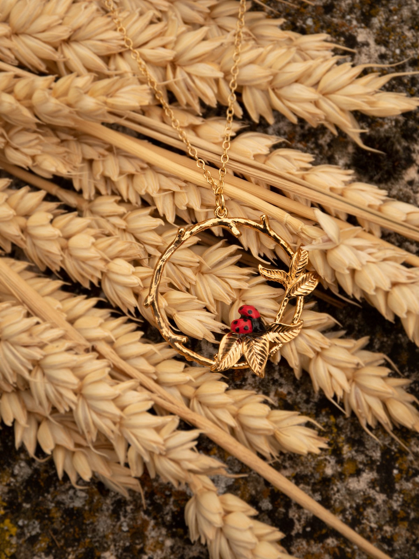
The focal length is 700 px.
> What's the grasp width for the circular pendant at (250,327)?
3.8 cm
> Distance of the circular pendant at (250,327) relative to the gold leaf at (256,354)?
0.8 cm
